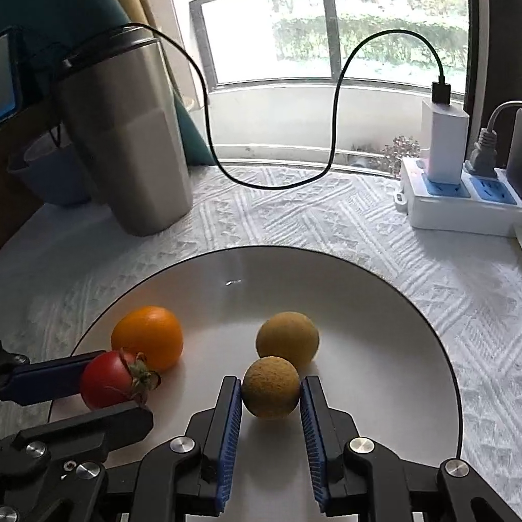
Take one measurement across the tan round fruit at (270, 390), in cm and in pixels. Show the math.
Actual size ≈ 2.4 cm
Endpoints: (270, 356), (270, 418)
Apparent size = 418 - 356 = 62 px
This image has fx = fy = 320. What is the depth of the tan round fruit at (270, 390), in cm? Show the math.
Depth = focal length * actual size / apparent size = 320 * 2.4 / 62 = 12.4 cm
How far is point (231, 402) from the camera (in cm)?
10.2
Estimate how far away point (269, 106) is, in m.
1.535
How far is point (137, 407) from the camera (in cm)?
10.4
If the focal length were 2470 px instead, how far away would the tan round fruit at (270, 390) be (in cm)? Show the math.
Depth = focal length * actual size / apparent size = 2470 * 2.4 / 62 = 95.6 cm
